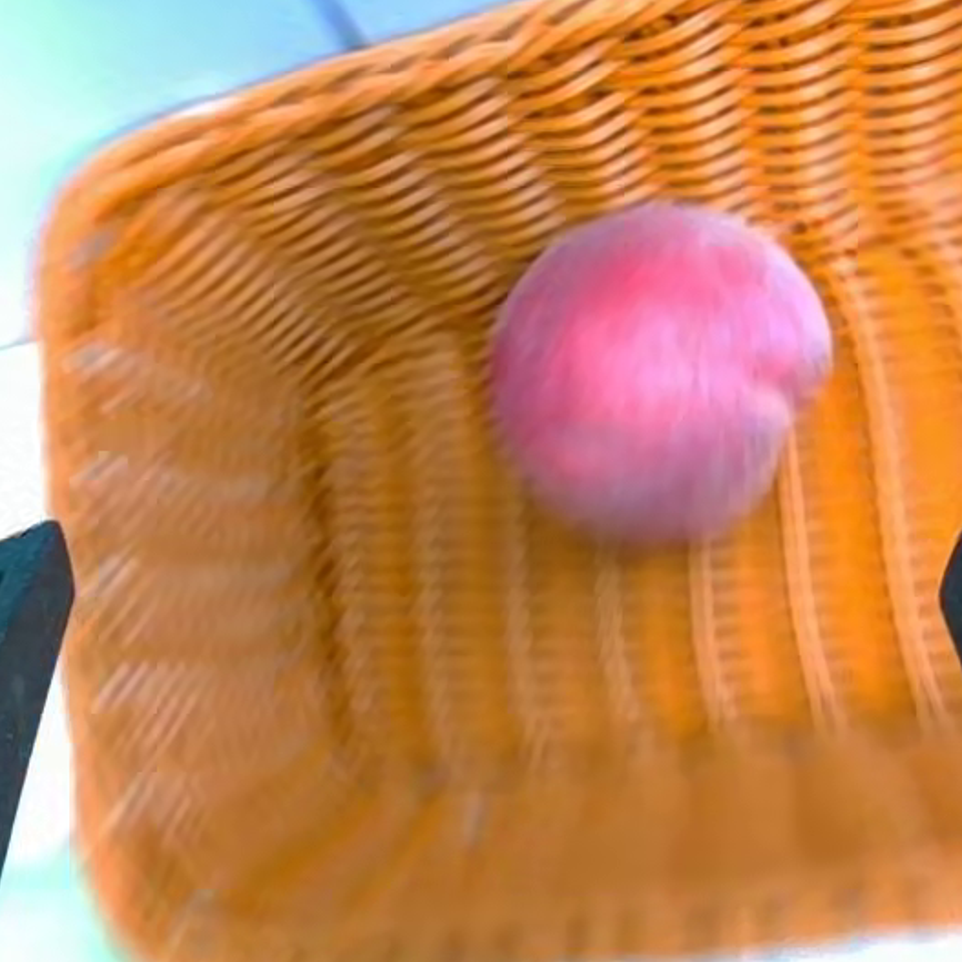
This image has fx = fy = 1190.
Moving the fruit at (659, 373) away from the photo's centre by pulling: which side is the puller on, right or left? right
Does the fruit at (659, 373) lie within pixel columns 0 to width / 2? no
